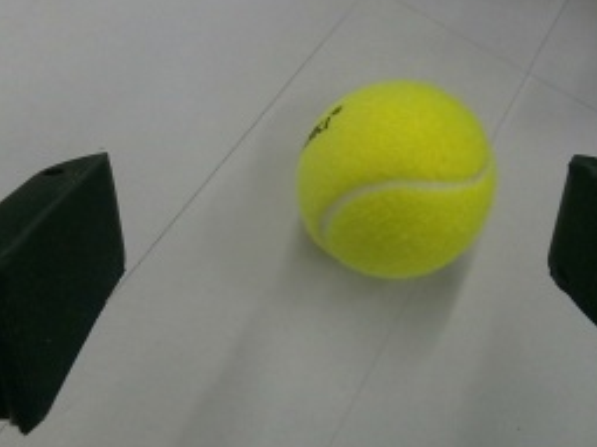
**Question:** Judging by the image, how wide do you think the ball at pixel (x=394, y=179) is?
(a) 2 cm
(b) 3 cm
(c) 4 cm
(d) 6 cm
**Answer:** (d)

